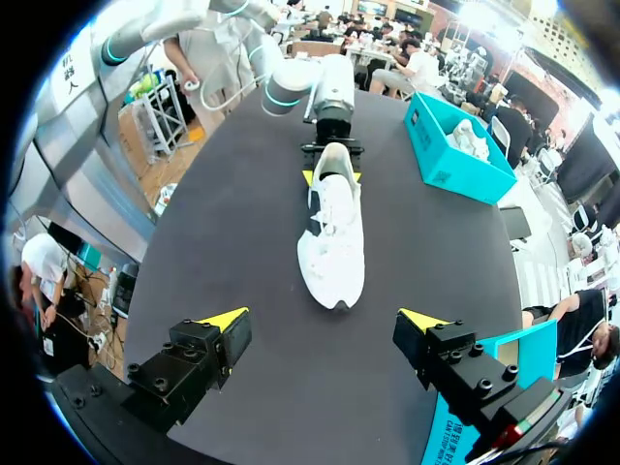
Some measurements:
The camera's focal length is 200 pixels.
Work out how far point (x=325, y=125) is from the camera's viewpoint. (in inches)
13.8
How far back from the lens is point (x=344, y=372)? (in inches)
11.1
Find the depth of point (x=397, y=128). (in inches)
24.3
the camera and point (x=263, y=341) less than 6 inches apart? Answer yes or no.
No
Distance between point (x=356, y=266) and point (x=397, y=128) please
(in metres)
0.577
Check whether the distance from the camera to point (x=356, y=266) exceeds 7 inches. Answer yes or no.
Yes
